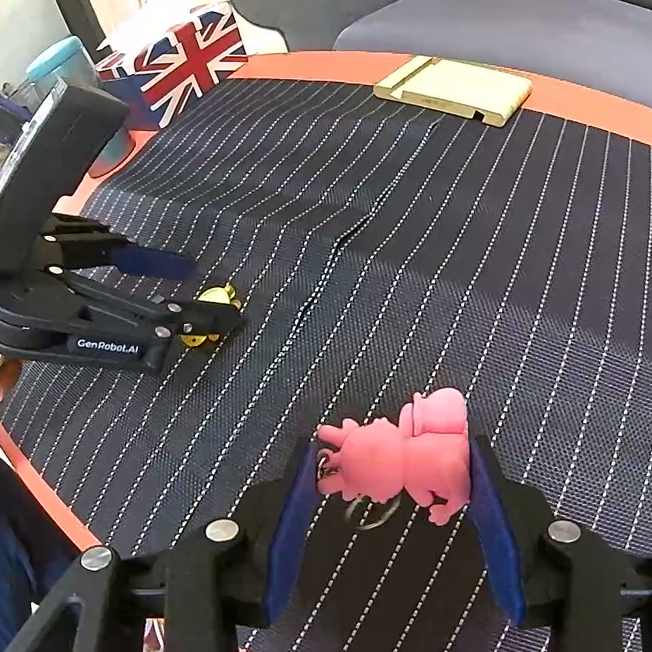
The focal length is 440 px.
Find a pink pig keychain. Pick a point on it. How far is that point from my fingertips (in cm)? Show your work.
Where the fingertips would meet: pixel (392, 462), depth ≈ 12.9 cm
Pink pig keychain: pixel (404, 458), depth ≈ 11.4 cm
Ahead = object depth − fingertip depth = 11.4 − 12.9 = -1.5 cm
Right of the fingertips ≈ 0.3 cm
Down from the fingertips ≈ -0.6 cm
Straight-line distance = √(ahead² + right² + down²) = √((-1.5)² + 0.3² + (-0.6)²) = 1.6 cm
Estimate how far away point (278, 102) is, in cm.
37.7
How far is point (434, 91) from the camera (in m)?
0.331
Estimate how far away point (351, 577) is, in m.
0.174
